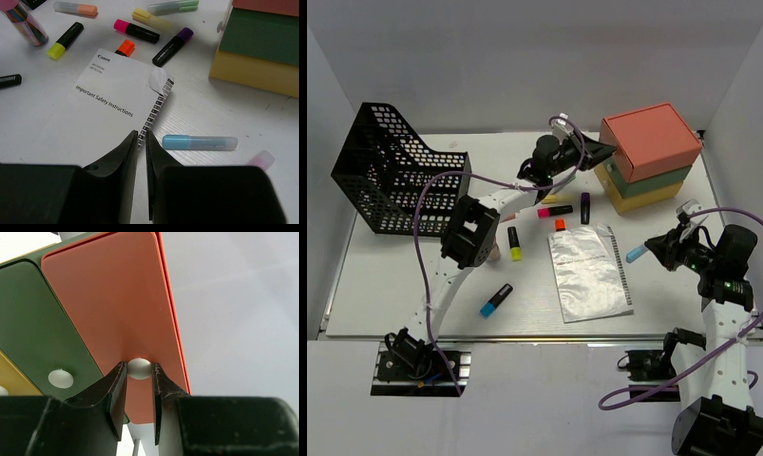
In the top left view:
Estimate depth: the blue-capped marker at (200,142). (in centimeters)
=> 29.0 cm
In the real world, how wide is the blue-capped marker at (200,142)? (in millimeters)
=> 23 mm
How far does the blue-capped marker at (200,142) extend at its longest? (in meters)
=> 0.118 m
